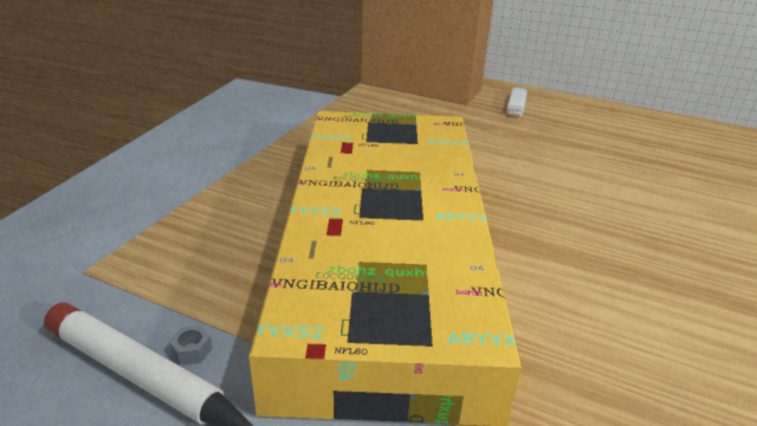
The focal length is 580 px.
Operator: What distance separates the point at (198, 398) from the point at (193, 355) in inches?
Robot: 1.1
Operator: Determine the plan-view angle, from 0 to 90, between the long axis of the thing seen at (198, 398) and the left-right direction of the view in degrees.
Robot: 31
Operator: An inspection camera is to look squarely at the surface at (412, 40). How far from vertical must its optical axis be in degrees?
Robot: 90
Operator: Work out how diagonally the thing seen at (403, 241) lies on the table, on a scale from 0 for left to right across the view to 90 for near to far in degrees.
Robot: 89
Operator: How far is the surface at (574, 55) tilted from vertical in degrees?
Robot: 0
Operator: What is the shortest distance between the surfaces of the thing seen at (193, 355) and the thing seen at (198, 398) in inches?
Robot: 0.2
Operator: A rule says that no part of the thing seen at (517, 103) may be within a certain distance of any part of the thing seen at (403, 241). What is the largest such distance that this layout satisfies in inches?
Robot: 3.1
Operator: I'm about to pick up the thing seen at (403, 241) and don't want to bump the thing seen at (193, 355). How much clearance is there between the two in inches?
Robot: 0.9
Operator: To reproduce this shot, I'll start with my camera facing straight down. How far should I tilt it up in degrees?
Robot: 57
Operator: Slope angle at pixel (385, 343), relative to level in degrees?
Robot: 0
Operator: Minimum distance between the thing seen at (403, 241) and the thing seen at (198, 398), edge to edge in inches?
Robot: 0.2
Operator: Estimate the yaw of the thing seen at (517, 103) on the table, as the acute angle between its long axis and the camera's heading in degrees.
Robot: 15
